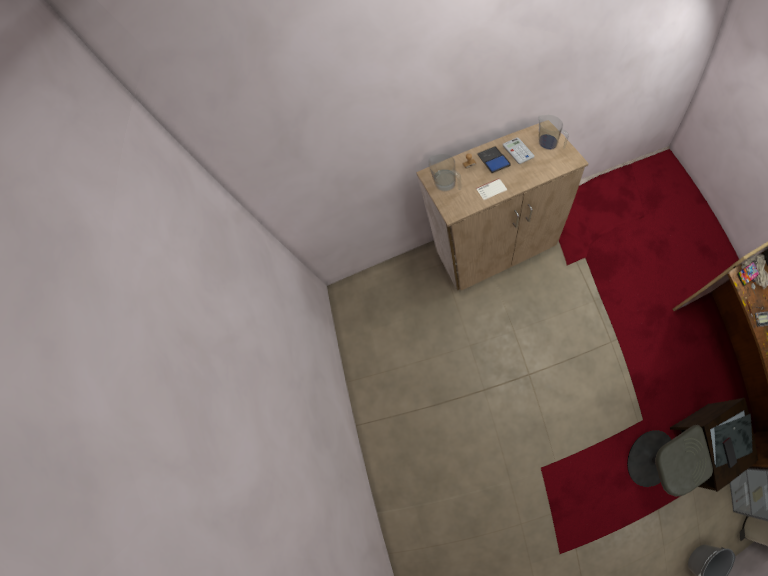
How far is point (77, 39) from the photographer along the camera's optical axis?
1.925 ft

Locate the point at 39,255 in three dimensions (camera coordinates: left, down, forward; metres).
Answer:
(0.741, -0.070, 0.489)

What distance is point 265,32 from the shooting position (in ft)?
2.95

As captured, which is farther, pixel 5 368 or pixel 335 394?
pixel 335 394

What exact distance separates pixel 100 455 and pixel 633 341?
2.60m

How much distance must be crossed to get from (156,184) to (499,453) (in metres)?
2.17

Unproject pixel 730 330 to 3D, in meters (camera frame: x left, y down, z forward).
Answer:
(-2.465, 0.302, 1.600)

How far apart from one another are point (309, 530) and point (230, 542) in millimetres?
493

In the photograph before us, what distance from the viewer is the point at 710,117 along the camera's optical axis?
1584mm

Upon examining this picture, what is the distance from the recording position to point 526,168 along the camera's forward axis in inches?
59.32

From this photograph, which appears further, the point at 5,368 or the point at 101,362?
the point at 101,362

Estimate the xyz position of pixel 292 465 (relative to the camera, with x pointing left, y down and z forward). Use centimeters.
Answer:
(37.0, 71.8, 125.7)

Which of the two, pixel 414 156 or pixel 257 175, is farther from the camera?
pixel 414 156

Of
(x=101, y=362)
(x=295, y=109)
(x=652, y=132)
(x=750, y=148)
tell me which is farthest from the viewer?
(x=652, y=132)

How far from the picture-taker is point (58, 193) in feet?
1.84

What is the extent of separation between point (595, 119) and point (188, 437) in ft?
8.41

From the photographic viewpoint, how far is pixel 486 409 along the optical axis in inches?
77.96

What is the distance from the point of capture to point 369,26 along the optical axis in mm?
998

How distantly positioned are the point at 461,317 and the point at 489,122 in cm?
121.6

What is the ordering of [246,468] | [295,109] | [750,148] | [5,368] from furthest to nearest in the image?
[750,148], [295,109], [246,468], [5,368]

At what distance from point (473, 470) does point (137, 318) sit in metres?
1.91

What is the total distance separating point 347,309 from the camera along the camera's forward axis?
245.3 cm

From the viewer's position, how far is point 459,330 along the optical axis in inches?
86.69
